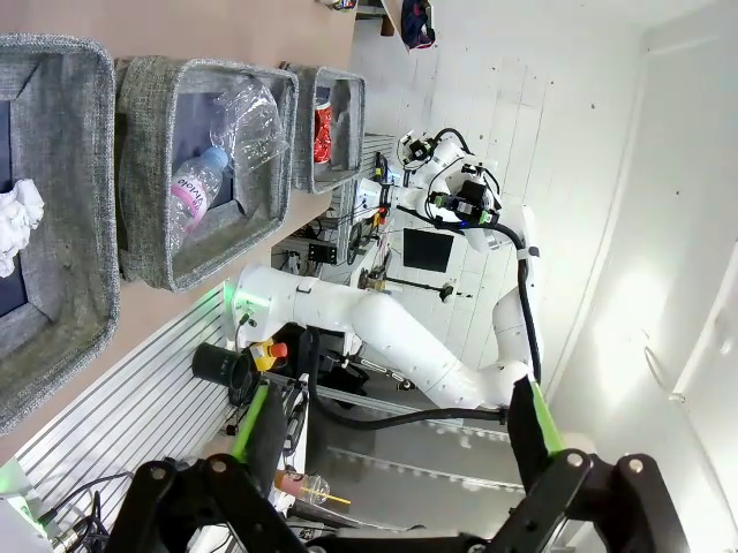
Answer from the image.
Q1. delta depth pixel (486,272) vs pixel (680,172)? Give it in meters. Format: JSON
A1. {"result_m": 1.58}

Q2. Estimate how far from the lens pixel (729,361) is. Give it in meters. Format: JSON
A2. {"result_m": 1.45}

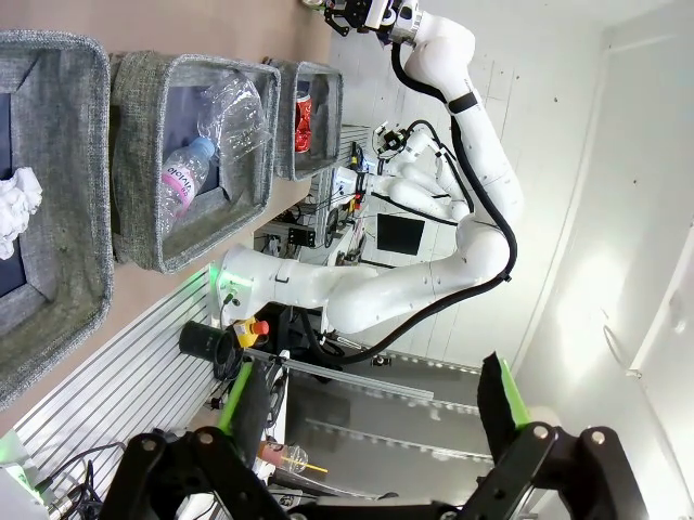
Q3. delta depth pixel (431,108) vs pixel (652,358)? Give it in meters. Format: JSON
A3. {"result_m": 1.69}

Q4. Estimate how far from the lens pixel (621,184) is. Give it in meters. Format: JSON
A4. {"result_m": 2.45}

